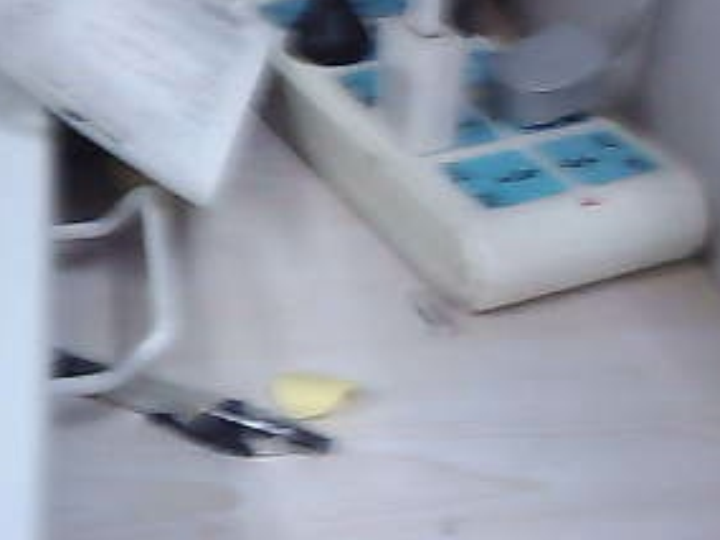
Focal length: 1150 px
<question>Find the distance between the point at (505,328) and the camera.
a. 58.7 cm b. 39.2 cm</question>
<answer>b.</answer>
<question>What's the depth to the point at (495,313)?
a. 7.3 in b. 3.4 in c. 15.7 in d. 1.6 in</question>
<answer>c.</answer>
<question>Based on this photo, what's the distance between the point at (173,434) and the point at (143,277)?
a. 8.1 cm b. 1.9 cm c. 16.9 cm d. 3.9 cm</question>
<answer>a.</answer>
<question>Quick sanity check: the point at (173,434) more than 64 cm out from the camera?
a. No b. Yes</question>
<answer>a.</answer>
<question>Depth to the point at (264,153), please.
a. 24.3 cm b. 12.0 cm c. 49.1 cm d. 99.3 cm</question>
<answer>c.</answer>
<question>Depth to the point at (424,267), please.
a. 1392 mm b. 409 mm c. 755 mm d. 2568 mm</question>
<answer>b.</answer>
